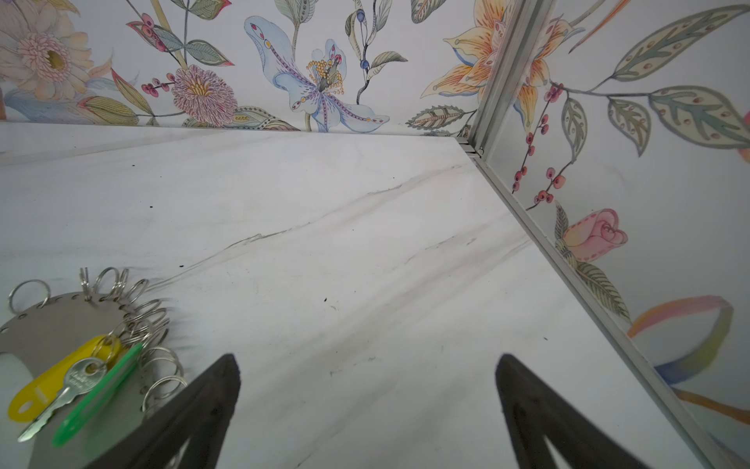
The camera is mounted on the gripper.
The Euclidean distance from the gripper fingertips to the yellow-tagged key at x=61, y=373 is 19 cm.
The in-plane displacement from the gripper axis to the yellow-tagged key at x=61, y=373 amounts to 18 cm left and 6 cm down.
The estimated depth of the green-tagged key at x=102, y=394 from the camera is 14 cm.
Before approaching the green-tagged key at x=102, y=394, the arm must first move 14 cm left and 6 cm down.
